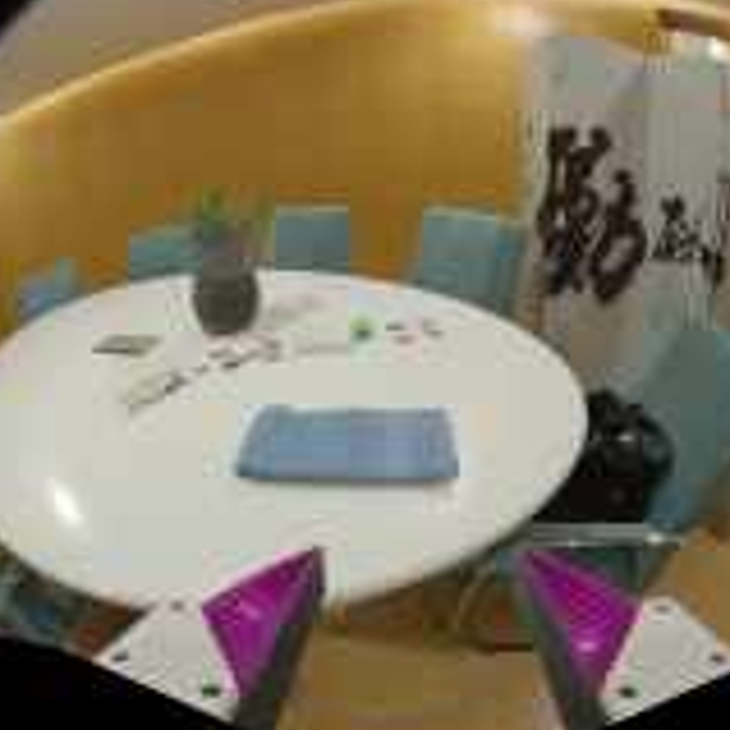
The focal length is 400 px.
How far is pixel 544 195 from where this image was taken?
4.680 feet

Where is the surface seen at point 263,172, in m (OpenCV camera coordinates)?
(-0.847, -1.542, 2.880)

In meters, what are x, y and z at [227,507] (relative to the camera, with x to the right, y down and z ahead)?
(-0.211, 0.204, 0.548)

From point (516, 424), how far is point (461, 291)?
40.05 inches

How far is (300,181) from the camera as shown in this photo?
2.906 m

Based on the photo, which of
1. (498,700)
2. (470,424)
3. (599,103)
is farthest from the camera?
(599,103)

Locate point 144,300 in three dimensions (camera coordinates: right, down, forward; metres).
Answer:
(-0.957, -0.292, 1.524)

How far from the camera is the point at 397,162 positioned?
272.4 centimetres

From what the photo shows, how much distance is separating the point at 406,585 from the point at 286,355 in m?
0.639

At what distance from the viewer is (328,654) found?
0.995m

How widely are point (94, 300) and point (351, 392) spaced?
1714mm

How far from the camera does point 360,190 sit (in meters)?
2.880

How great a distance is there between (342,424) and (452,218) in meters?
1.217

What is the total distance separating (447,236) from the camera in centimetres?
161.1

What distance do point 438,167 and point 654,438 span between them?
2521mm

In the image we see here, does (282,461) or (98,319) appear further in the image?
(98,319)

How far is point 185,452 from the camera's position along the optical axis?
0.662 meters

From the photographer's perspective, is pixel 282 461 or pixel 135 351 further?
pixel 135 351

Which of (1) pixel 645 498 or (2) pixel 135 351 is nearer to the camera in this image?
(1) pixel 645 498

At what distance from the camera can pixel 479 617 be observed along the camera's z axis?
41.22 inches

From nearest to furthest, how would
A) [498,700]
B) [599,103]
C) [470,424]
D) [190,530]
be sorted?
1. [190,530]
2. [470,424]
3. [498,700]
4. [599,103]

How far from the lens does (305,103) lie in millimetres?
2597

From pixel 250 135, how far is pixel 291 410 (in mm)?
2901
